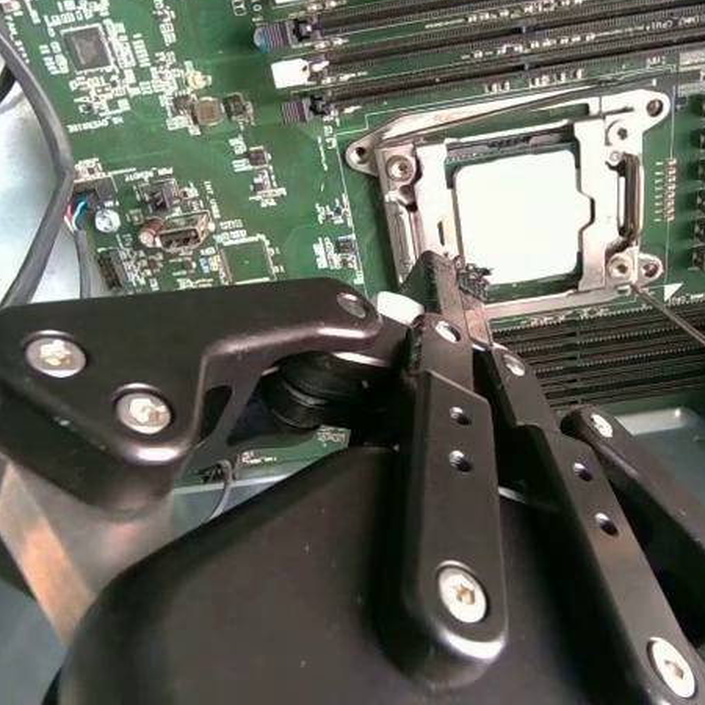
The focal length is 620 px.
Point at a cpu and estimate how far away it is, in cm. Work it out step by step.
Pixel: (524, 215)
Opposite edges: (459, 229), (590, 207)
Span in the image = √((590 - 459)² + (229 - 207)²) = 133 px
True span ≈ 4.3 cm
Depth = focal length · true span / span in the image = 620 · 4.3 / 133 = 20.0 cm
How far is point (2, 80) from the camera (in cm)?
18.8
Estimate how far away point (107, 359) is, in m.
0.075
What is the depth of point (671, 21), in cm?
18.1
